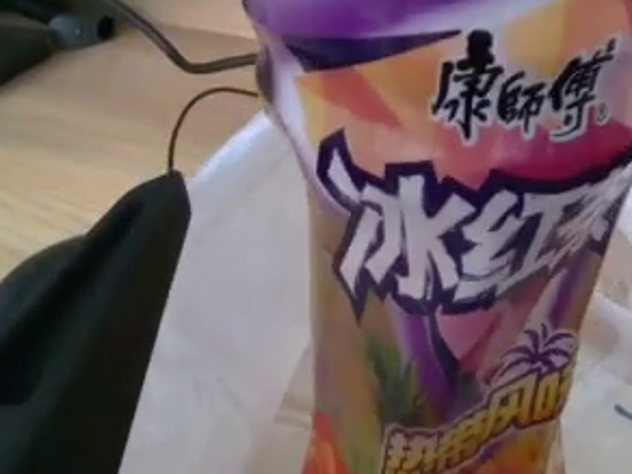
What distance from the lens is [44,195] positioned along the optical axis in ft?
1.120

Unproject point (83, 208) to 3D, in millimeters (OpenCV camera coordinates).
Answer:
(-102, -13, 330)

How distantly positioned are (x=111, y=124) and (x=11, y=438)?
1.119ft

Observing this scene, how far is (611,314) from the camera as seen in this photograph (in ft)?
0.731

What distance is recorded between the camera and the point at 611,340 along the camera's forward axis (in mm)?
219

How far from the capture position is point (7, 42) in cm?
47.7

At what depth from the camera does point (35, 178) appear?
35.5 cm

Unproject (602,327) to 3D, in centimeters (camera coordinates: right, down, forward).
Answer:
(9.4, 3.0, 22.1)

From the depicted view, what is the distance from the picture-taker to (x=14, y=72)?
0.458 metres

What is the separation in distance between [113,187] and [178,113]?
0.076 m

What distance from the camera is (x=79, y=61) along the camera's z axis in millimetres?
473

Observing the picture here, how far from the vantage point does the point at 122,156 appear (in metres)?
0.368

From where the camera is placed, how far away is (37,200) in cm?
34.0

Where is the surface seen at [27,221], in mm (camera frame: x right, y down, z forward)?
(-123, -7, 325)
